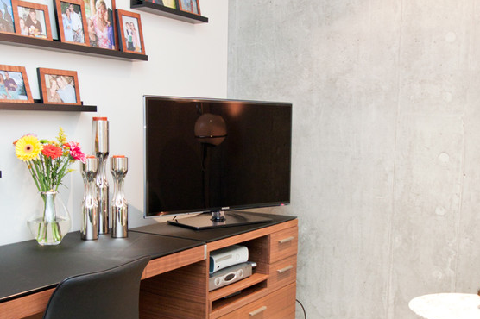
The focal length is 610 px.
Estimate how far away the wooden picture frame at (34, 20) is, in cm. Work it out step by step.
Endpoints: (34, 3), (34, 37)
Real size ≈ 14.6 cm
Size in the image = 37 − 3 = 34 px
Distance from the camera = focal length × real size / size in the image = 610 × 14.6 / 34 = 261.9 cm
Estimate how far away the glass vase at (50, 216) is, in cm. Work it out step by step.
Endpoints: (49, 191), (49, 246)
Real size ≈ 23.1 cm
Size in the image = 246 − 191 = 55 px
Distance from the camera = focal length × real size / size in the image = 610 × 23.1 / 55 = 256.2 cm
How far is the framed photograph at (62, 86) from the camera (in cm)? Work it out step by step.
Endpoints: (39, 86), (78, 86)
Real size ≈ 17.4 cm
Size in the image = 78 − 39 = 39 px
Distance from the camera = focal length × real size / size in the image = 610 × 17.4 / 39 = 272.2 cm
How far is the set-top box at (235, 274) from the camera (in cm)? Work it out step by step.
Endpoints: (208, 283), (255, 266)
Real size ≈ 24.0 cm
Size in the image = √((255 − 208)² + (283 − 266)²) = 50 px
Distance from the camera = focal length × real size / size in the image = 610 × 24.0 / 50 = 292.8 cm
